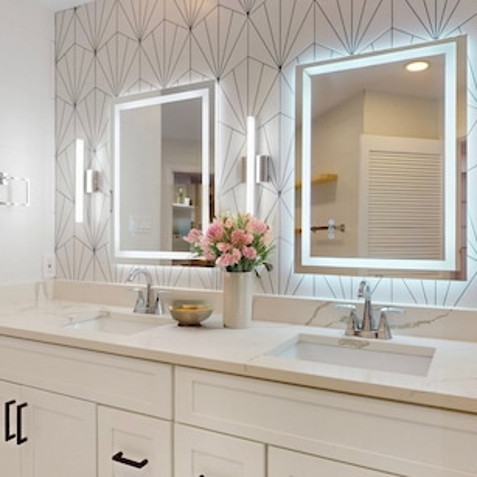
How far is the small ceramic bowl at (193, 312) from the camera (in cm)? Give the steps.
Edge pixels: (169, 312), (212, 312)
Actual size ≈ 16.4 cm
Size in the image = 212 - 169 = 43 px
Focal length ≈ 460 px
Depth = focal length · actual size / size in the image = 460 · 16.4 / 43 = 175.4 cm
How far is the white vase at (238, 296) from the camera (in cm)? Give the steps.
Edge pixels: (238, 271), (238, 329)
Actual size ≈ 21.3 cm
Size in the image = 329 - 271 = 58 px
Depth = focal length · actual size / size in the image = 460 · 21.3 / 58 = 168.9 cm
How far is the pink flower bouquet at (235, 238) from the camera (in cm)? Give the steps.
Edge pixels: (184, 238), (273, 238)
Actual size ≈ 32.7 cm
Size in the image = 273 - 184 = 89 px
Depth = focal length · actual size / size in the image = 460 · 32.7 / 89 = 169.0 cm
